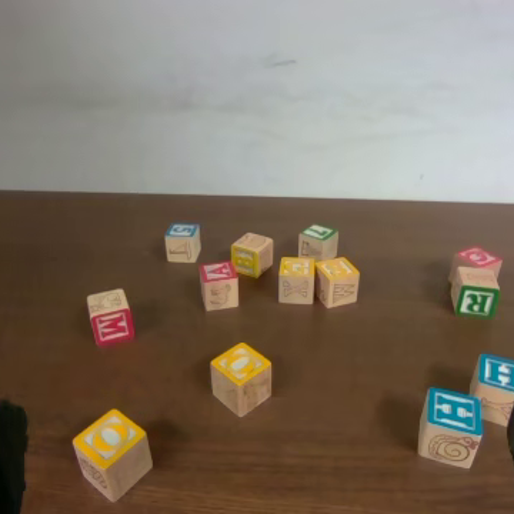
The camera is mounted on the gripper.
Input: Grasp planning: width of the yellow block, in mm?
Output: 41 millimeters
